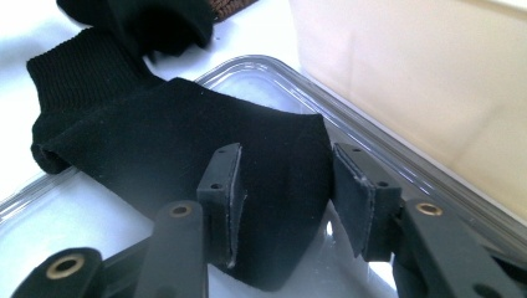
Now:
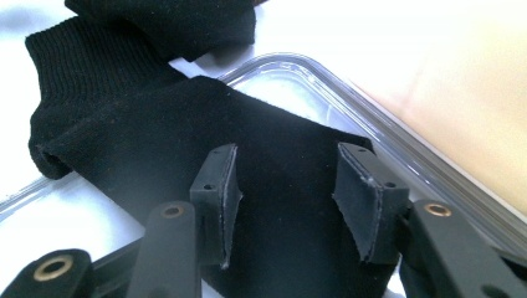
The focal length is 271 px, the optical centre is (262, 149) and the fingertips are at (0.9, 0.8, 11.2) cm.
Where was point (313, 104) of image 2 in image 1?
[277, 96]
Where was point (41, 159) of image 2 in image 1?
[42, 157]
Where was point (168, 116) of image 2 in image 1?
[150, 115]
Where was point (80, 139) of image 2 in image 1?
[74, 137]
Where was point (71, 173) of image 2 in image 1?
[69, 168]
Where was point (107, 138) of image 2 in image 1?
[98, 135]
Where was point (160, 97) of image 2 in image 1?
[143, 100]
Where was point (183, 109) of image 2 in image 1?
[163, 109]
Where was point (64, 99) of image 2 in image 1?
[60, 110]
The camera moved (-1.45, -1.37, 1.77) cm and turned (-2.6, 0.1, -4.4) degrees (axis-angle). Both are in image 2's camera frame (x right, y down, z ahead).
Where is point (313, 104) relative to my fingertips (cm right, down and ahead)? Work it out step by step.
Match in image 1: (277, 96)
Lens distortion: small
Without the rotation = (277, 96) rotated by (2.6, -0.1, 4.4) degrees = (281, 84)
Disparity in x = 281 - 313 = -32 px
Pixels from centre = 281 - 262 = 19 px
Depth = (focal length * move right - pixels from centre * move ahead) / disparity = (271 * (-1.45) - 19 * 1.77) / (-32) = (-392.95 - 33.63) / (-32) = -426.58 / (-32) = 13.3 cm
Right of the camera = (x - centre x) * depth / focal length = (313 - 262) * 13.3 / 271 = 2.5 cm
Down from the camera = (y - centre y) * depth / focal length = (104 - 149) * 13.3 / 271 = -2.2 cm
From the fingertips = (right, down, depth) - fingertips = (2.5, -2.2, 13.3) - (0.9, 0.8, 11.2) = (1.6, -3.0, 2.1) cm
Between the fingers? no
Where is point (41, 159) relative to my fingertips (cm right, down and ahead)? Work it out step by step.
Match in image 1: (42, 157)
Lens distortion: small
Without the rotation = (42, 157) rotated by (2.6, -0.1, 4.4) degrees = (41, 128)
Disparity in y = 128 - 159 = -31 px
Pixels from centre = 128 - 149 = -21 px
Depth = (focal length * move down - pixels from centre * move ahead) / disparity = (271 * (-1.37) - (-21) * 1.77) / (-31) = (-371.27 - (-37.17)) / (-31) = -334.1 / (-31) = 10.8 cm
Right of the camera = (x - centre x) * depth / focal length = (41 - 262) * 10.8 / 271 = -8.8 cm
Down from the camera = (y - centre y) * depth / focal length = (159 - 149) * 10.8 / 271 = 0.4 cm
From the fingertips = (right, down, depth) - fingertips = (-8.8, 0.4, 10.8) - (0.9, 0.8, 11.2) = (-9.7, -0.4, -0.4) cm
Between the fingers? no
